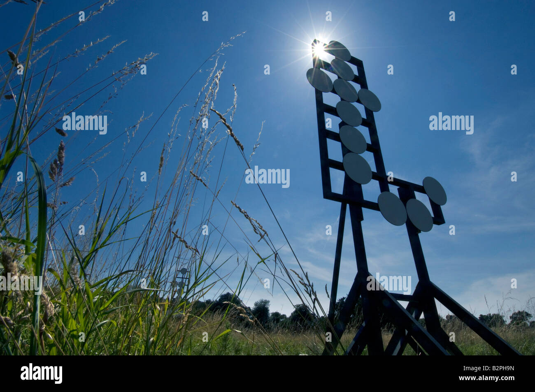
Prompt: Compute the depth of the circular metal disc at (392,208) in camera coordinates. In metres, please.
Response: 4.31

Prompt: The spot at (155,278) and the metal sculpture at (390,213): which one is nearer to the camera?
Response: spot at (155,278)

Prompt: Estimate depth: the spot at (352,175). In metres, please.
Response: 4.14

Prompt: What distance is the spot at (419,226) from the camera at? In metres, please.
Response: 4.47

